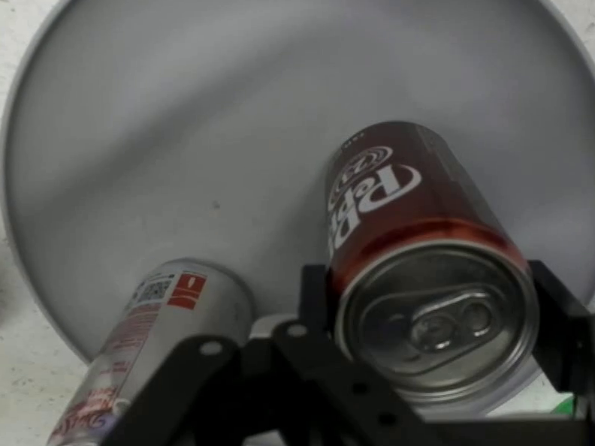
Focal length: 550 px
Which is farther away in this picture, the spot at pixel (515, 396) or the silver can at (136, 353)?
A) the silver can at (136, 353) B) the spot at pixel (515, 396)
B)

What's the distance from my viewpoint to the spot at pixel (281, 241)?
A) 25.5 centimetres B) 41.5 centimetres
A)

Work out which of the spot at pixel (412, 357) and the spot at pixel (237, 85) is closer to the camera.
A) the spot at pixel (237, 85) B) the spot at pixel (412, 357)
B)

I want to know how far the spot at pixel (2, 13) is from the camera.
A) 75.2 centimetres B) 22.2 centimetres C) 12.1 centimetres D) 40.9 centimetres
B)

